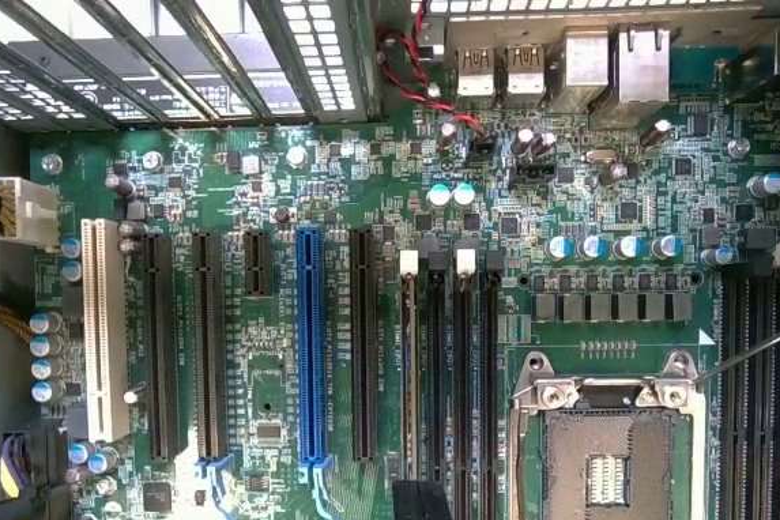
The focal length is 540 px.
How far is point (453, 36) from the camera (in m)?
0.182
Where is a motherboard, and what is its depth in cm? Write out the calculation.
Position in the image: (313, 316)
Endpoints: (38, 350), (721, 319)
Size in the image = √((721 - 38)² + (350 - 319)²) = 684 px
Physical size ≈ 27.0 cm
Distance from the camera = focal length · physical size / size in the image = 540 · 27.0 / 684 = 21.3 cm
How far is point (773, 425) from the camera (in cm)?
20.8
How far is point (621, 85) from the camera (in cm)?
17.7
